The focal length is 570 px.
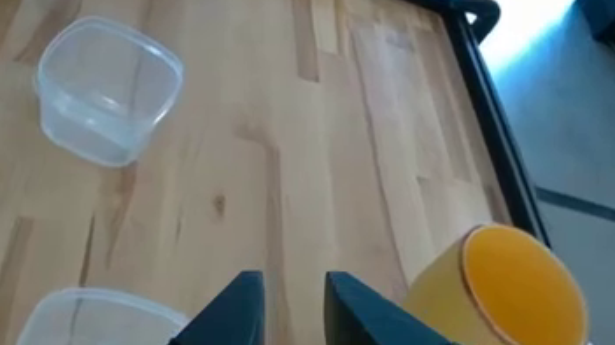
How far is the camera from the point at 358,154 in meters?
0.497

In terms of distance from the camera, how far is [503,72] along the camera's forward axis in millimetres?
2647

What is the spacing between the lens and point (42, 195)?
1.121 ft

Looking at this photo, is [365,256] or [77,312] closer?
[77,312]

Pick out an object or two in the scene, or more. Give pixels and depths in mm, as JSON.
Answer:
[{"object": "orange cup", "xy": [521, 300], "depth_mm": 346}]

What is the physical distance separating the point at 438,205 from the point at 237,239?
197mm

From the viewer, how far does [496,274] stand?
1.135 feet

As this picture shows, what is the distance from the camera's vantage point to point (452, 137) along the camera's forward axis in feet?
1.889

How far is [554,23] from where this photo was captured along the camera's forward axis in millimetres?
3232

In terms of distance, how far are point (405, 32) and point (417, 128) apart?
158 millimetres

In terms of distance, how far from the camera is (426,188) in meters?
0.510

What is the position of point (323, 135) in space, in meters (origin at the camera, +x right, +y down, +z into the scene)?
(0.012, -0.031, 0.494)

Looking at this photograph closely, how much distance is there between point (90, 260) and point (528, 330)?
0.258 m

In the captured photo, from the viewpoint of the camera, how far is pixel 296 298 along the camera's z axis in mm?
378

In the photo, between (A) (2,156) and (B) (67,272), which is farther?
(A) (2,156)

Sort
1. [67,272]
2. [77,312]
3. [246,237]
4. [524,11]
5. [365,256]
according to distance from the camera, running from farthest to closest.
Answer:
1. [524,11]
2. [365,256]
3. [246,237]
4. [67,272]
5. [77,312]

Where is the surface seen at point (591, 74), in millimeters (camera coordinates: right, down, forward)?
(1411, -486, 3021)

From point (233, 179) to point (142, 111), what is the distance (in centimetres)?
8.1
